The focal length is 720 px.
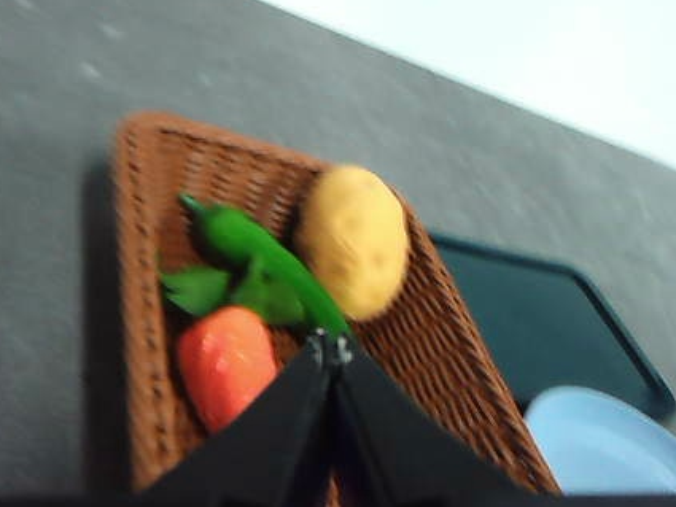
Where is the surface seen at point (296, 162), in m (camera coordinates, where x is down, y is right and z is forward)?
(-0.053, -0.024, 0.420)

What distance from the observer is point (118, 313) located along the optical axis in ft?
1.162

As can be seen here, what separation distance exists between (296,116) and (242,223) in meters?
0.236

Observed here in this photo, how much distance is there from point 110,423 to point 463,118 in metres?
0.608

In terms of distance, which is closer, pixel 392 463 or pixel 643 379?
pixel 392 463

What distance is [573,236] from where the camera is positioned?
73.1cm

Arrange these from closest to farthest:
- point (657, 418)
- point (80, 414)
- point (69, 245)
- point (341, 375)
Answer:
point (341, 375) → point (80, 414) → point (69, 245) → point (657, 418)

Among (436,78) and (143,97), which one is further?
(436,78)

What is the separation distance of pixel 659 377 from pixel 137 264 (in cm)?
46.3

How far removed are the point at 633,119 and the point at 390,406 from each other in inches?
40.87

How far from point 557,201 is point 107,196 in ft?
1.714

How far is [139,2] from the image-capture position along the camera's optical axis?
1.998ft

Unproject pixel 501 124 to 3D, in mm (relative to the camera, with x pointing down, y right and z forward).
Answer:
(-157, 199, 870)

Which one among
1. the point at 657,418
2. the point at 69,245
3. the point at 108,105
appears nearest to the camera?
the point at 69,245

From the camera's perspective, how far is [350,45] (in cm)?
80.1

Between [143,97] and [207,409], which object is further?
[143,97]

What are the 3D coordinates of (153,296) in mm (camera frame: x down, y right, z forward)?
(17, -73, 285)

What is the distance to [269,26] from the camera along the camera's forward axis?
719mm

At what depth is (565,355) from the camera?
55.3 centimetres

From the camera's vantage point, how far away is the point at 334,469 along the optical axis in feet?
0.397

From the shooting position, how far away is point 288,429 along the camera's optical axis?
0.310 ft

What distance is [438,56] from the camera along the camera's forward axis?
87.0cm

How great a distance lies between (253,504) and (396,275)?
0.336 meters
